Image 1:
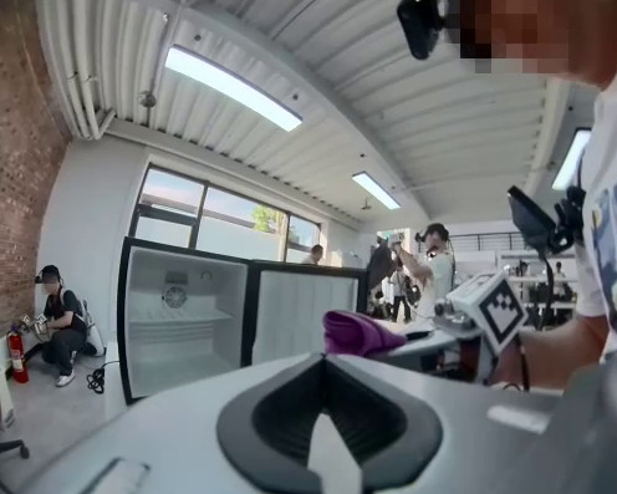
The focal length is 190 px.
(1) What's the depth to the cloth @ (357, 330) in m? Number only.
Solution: 0.2
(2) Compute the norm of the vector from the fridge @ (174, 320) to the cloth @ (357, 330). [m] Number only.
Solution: 0.5
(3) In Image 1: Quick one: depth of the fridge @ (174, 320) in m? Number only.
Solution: 0.4
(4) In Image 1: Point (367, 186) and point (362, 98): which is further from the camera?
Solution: point (367, 186)
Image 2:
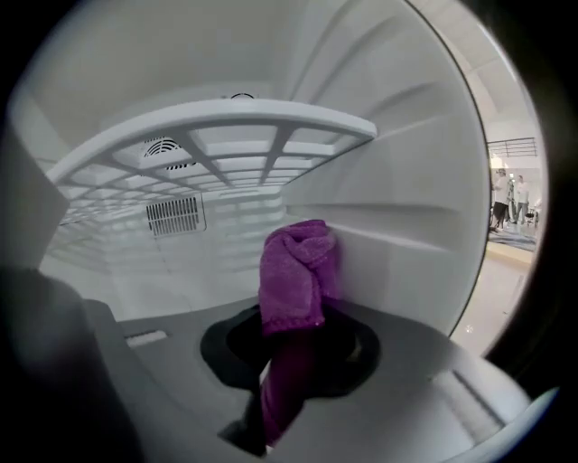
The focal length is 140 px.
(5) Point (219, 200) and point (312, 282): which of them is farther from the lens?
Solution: point (219, 200)
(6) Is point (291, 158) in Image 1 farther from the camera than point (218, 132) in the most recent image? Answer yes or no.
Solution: Yes.
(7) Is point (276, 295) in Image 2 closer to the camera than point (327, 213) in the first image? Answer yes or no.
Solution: Yes.
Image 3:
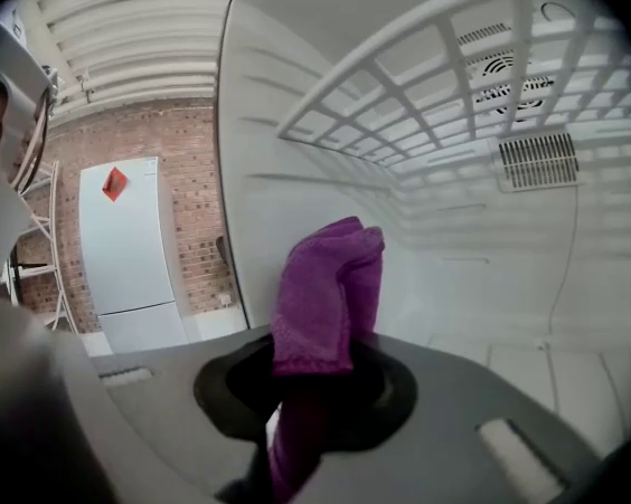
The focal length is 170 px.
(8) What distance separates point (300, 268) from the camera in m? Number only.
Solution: 0.1
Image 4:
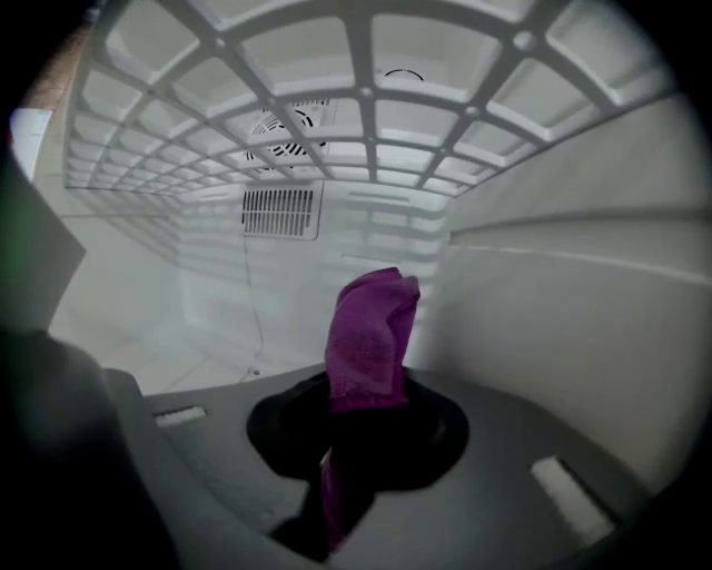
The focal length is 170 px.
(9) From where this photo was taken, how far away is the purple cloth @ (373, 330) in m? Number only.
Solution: 0.1
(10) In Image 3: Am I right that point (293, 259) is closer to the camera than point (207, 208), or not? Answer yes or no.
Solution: Yes.
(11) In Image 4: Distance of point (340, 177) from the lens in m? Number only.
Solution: 0.1
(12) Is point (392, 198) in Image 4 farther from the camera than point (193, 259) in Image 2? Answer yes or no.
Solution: No.
